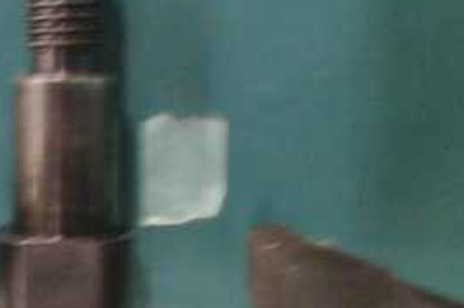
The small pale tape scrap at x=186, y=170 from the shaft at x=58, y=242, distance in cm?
2.5 cm or so.
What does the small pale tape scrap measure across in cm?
1.3 cm, roughly.
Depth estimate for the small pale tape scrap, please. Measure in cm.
Depth: 16.5 cm.
